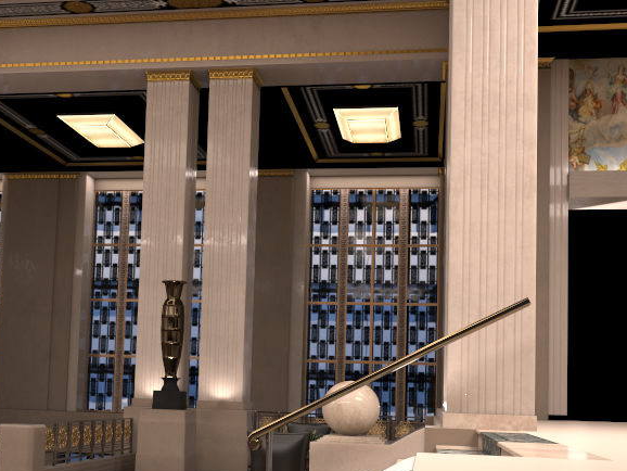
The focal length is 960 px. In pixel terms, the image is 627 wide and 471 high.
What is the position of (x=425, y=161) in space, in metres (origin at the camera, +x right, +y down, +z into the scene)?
(2.45, -1.61, 21.46)

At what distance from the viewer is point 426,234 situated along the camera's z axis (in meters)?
22.0

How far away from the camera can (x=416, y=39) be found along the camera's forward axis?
49.1 ft

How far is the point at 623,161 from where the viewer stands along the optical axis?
1452cm

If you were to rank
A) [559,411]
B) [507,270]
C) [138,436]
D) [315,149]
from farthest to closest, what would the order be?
[315,149] > [559,411] > [138,436] > [507,270]

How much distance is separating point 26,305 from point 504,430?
16.7 m

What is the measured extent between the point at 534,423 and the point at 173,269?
8.34m

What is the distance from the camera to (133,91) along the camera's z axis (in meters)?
16.6

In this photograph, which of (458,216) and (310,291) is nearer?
(458,216)

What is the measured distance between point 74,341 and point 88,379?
1.06 m

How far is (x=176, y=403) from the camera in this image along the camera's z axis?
43.1 ft

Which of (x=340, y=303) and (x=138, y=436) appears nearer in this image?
(x=138, y=436)

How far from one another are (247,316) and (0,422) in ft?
31.1

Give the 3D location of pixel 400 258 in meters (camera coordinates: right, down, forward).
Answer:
(1.97, 0.55, 21.98)

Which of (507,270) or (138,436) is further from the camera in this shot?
(138,436)

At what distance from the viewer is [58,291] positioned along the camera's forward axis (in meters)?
22.2

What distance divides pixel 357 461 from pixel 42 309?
1581cm

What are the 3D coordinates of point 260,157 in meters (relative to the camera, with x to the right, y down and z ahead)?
(-1.16, -1.67, 20.98)

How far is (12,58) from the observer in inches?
620

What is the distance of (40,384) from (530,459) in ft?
64.7

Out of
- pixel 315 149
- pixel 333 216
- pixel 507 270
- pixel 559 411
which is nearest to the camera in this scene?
pixel 507 270

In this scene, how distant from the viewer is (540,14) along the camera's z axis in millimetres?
13636

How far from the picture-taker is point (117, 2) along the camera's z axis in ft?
49.6
